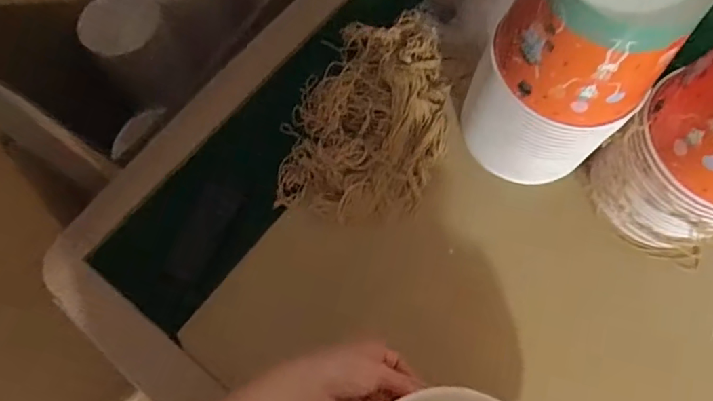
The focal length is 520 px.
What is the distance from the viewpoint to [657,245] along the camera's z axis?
1.924 feet

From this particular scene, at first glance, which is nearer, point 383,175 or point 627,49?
point 627,49

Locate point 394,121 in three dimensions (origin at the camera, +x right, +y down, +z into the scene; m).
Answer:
(0.046, -0.095, 0.617)

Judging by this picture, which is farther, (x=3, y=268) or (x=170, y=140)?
(x=3, y=268)

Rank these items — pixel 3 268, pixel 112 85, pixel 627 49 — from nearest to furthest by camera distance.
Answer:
pixel 627 49, pixel 3 268, pixel 112 85

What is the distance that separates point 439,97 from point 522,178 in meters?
0.142

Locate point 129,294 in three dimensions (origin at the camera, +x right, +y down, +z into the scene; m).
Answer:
(-0.249, 0.102, 0.596)

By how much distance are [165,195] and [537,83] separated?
438 mm

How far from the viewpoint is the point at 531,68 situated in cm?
44.9

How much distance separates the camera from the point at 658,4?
1.238 ft

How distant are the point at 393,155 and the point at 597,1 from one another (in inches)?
11.22

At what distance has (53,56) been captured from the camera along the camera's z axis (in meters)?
0.995

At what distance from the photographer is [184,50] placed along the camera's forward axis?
111.2cm

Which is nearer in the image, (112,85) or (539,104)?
(539,104)

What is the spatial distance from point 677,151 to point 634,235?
15.0cm

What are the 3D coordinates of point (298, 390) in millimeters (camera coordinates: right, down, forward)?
(-44, 146, 421)

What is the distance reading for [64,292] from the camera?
0.586 metres

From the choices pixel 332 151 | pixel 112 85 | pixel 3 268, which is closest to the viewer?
pixel 332 151

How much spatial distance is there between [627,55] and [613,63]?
0.49 inches

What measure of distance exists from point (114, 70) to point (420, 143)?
72.3cm

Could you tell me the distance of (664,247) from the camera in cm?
59.0

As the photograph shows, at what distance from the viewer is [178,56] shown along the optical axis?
1110 mm

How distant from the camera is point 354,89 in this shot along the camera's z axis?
62.4cm
